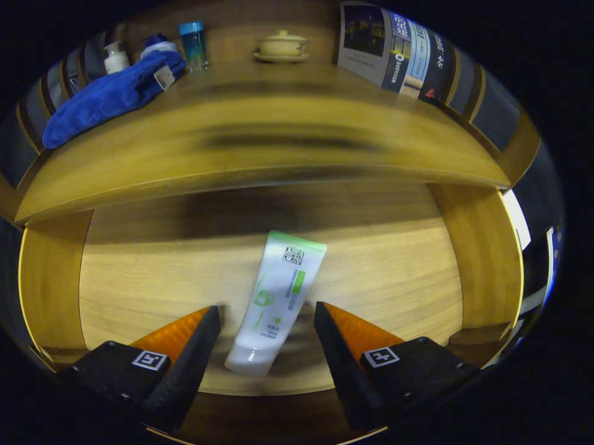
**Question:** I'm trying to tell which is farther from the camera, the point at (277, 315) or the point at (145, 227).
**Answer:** The point at (145, 227).

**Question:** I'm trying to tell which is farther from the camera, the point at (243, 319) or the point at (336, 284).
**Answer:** The point at (336, 284).

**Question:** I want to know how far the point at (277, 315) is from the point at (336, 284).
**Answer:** 6.7 cm.

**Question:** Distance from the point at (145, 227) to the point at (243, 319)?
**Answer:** 16.3 cm.

